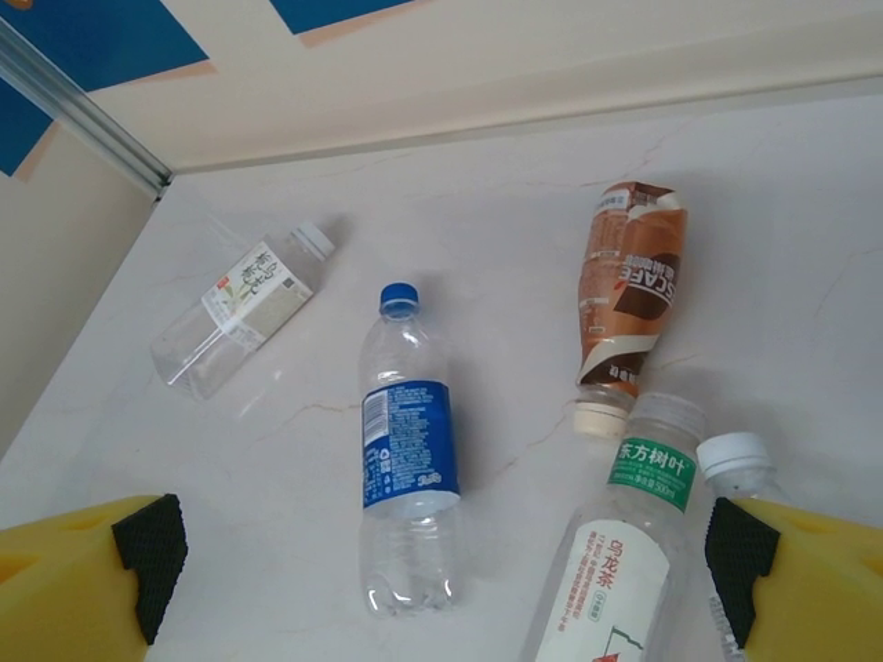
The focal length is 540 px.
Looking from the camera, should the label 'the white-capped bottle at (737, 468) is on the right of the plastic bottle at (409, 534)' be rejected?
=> no
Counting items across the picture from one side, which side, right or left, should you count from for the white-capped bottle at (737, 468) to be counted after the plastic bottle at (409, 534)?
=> left
